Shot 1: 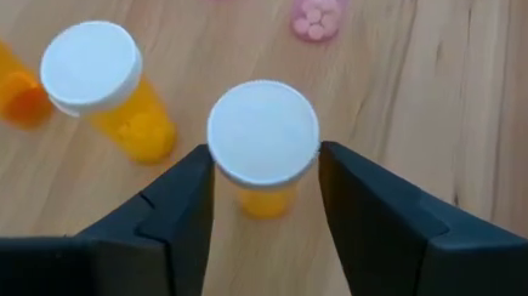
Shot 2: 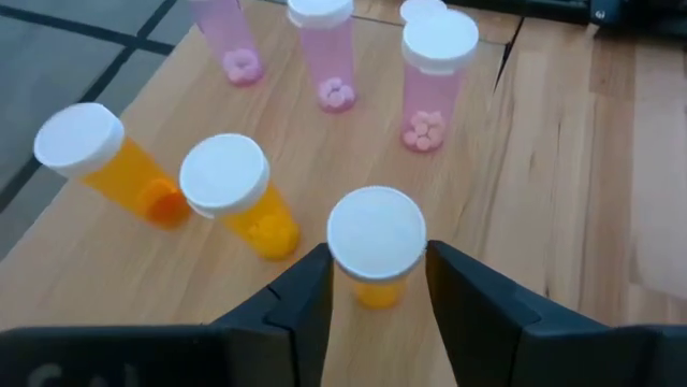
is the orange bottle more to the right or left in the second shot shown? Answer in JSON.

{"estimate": "left"}

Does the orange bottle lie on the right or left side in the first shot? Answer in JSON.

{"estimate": "left"}

